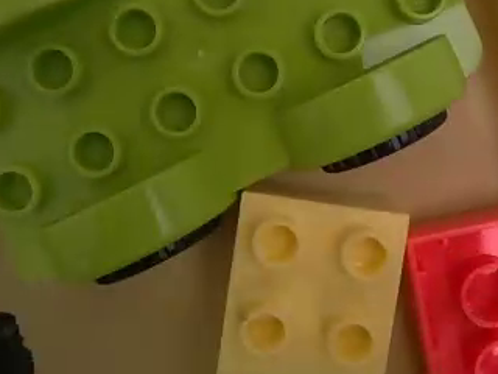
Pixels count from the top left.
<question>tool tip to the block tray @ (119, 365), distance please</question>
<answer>Around 59 mm.</answer>
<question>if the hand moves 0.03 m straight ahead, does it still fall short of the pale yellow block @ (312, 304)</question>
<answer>No.</answer>
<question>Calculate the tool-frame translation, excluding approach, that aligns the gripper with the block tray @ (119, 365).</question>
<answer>41 mm left, 33 mm down.</answer>
